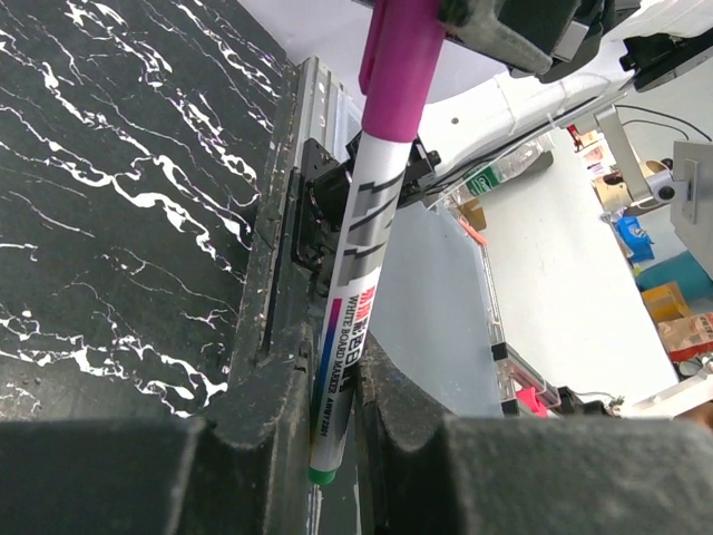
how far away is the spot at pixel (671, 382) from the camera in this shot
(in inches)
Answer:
81.3
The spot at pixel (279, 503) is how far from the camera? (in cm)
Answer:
5.6
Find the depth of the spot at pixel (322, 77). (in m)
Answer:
0.720
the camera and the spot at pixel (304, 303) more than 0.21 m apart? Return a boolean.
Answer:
true
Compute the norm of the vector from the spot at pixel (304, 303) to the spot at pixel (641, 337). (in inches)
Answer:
87.8
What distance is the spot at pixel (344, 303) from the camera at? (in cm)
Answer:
10.8
